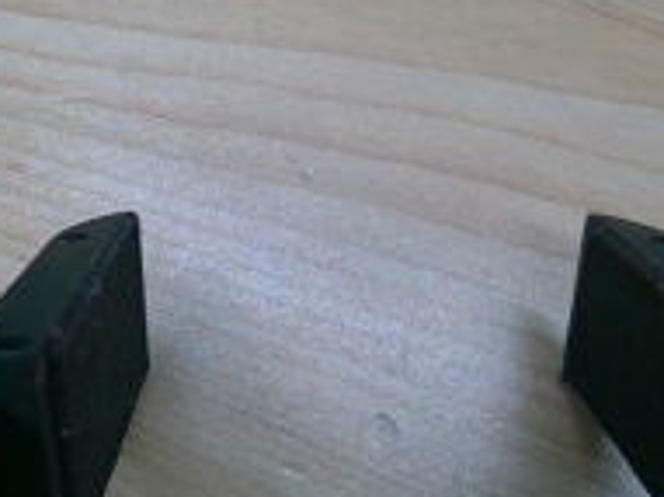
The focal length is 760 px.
[request] distance from camera to the spot at (53, 231) (inches)?
[reply] 4.4
[request] What's the depth of the spot at (255, 199) in this frame (inches)?
[reply] 4.6
[request] Find which of the spot at (526, 443) and the spot at (88, 112) lies farther from the camera.
[reply] spot at (88, 112)
